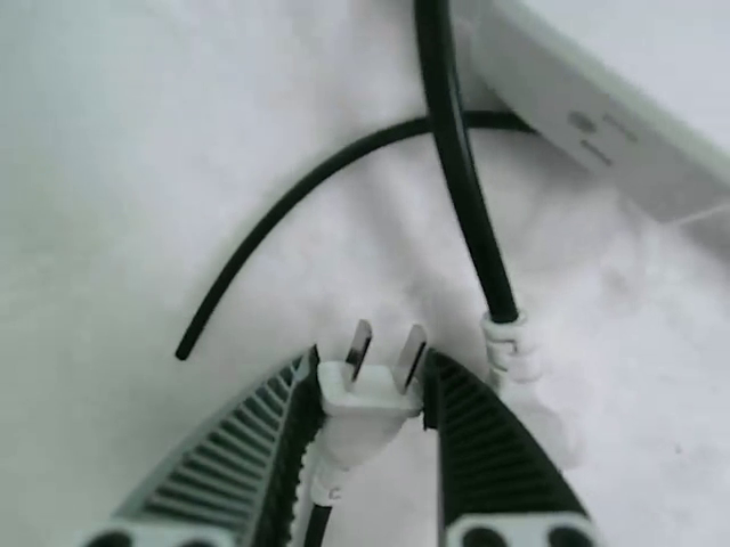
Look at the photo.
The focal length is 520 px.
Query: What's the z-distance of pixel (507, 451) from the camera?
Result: 93 millimeters
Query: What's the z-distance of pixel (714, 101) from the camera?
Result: 86 millimeters
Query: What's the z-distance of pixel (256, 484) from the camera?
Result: 89 millimeters
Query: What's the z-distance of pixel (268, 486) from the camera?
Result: 89 millimeters
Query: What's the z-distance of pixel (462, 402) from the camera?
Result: 107 millimeters
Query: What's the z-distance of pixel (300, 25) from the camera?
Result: 118 millimeters
